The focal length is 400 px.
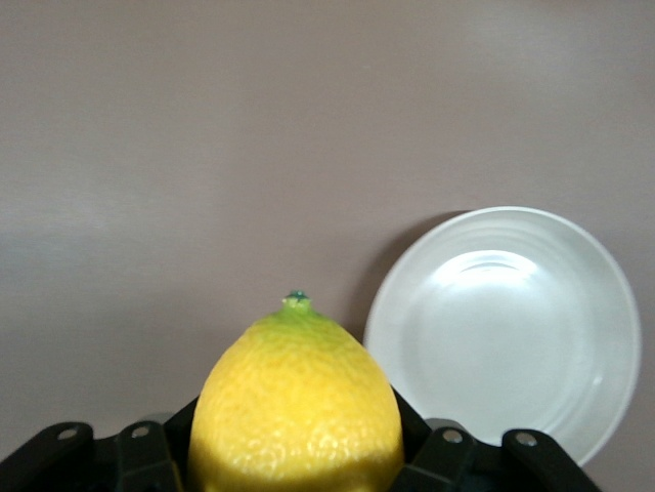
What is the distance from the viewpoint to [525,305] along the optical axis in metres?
0.289

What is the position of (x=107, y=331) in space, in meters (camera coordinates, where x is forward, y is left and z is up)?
(0.260, 0.147, -0.053)

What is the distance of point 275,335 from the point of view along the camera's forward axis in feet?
0.363

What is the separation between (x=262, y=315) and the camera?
27.2cm

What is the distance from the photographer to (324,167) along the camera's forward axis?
275mm

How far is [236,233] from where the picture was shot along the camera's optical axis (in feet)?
0.882

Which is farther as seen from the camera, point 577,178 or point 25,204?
point 577,178

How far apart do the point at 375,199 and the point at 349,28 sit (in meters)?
0.121

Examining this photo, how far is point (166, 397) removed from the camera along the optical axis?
0.265m

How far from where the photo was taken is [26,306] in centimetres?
25.3

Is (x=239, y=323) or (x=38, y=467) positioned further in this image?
(x=239, y=323)

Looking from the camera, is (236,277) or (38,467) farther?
(236,277)

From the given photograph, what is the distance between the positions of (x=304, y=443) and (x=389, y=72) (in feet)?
0.845

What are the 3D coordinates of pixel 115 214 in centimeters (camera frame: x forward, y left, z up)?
(25.9, 14.2, 2.3)

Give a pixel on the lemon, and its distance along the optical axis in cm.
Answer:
[297, 409], 9.6 cm

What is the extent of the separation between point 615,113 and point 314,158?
0.235 metres

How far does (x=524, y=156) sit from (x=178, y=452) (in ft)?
0.948

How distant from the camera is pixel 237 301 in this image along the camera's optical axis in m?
0.270
